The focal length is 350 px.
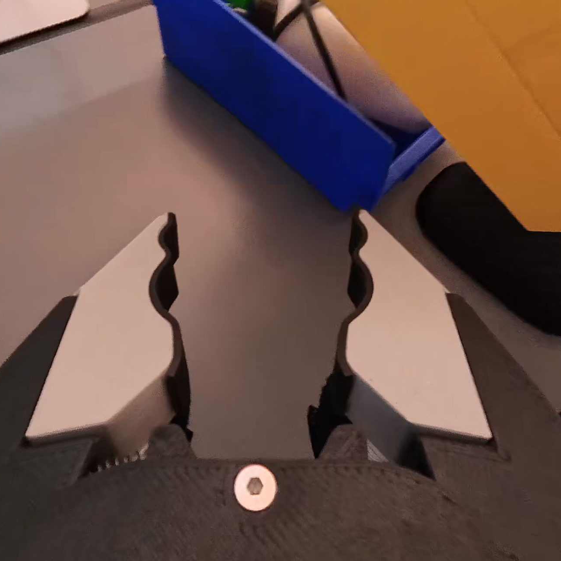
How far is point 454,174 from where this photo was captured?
35.6 centimetres

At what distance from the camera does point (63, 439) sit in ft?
0.20

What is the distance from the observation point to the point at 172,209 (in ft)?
0.95

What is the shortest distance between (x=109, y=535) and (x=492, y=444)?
0.197 ft

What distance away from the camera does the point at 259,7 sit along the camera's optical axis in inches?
10.29

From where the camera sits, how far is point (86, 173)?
283 mm

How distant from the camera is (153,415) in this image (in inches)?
2.84

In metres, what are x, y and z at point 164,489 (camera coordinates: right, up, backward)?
(-0.017, -0.029, -0.053)

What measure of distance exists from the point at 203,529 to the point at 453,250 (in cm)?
33.3

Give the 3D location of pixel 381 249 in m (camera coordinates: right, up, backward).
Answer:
(0.031, 0.011, -0.108)

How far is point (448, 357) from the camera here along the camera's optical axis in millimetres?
77

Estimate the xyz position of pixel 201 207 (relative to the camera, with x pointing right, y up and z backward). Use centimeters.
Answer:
(-6.9, 6.6, -29.8)

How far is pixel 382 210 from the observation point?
1.128 ft

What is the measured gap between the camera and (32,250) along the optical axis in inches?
9.90
